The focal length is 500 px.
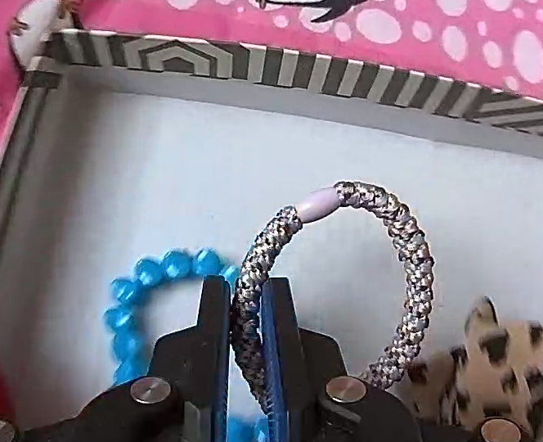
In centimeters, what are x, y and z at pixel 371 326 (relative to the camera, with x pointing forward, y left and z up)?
(16.1, -3.3, -3.5)

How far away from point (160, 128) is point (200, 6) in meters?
0.06

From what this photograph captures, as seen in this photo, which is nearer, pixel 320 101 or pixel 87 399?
pixel 87 399

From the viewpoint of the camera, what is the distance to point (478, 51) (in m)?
0.20

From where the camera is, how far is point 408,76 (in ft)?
0.50

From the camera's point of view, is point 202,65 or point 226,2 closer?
point 202,65

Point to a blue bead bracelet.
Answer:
(142, 286)

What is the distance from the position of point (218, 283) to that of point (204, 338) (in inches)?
0.92

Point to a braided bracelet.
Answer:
(411, 259)

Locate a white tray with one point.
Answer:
(249, 65)

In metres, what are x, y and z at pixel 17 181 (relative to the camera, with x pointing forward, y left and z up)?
(0.139, 0.077, 0.011)

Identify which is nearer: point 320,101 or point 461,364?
point 461,364

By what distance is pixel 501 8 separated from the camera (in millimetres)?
201

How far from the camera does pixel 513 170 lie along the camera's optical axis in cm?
18.3

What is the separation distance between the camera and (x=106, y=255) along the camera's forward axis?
159 mm

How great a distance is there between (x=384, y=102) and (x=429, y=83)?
0.060 feet

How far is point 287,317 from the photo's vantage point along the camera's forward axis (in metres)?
0.11

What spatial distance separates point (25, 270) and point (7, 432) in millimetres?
89

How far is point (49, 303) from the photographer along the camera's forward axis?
151 mm

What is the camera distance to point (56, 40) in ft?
0.48
